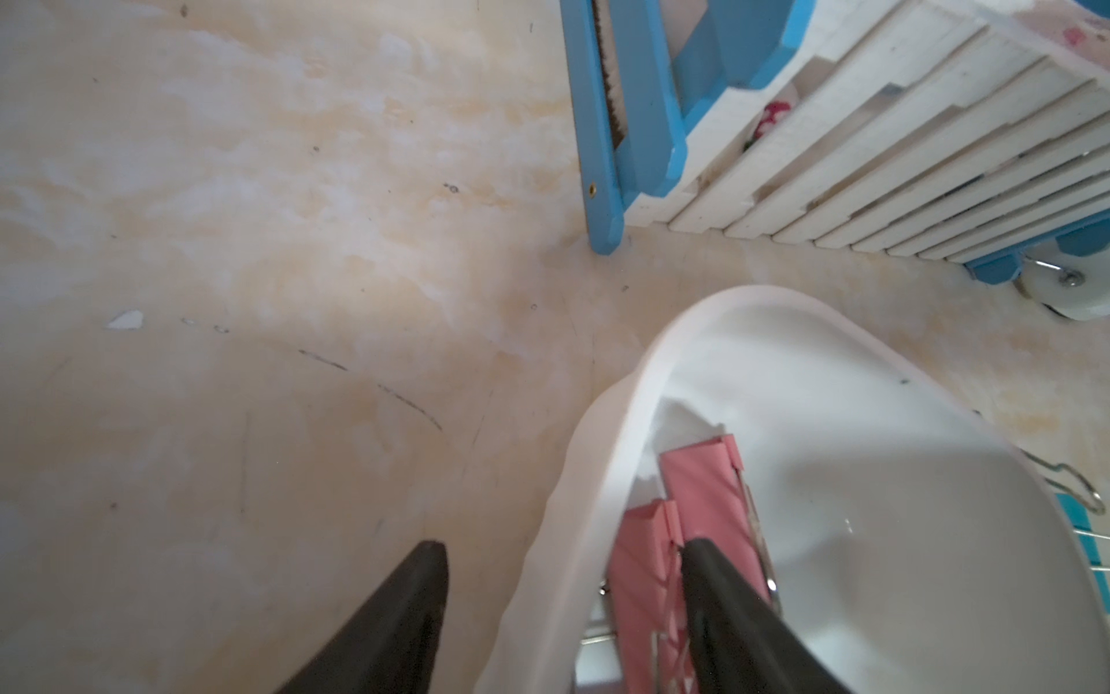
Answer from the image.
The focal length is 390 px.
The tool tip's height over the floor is 32 millimetres.
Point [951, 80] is 88 millimetres above the floor.
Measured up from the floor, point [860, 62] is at 83 millimetres.
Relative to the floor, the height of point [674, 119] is 57 millimetres.
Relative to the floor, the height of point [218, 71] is 0 millimetres.
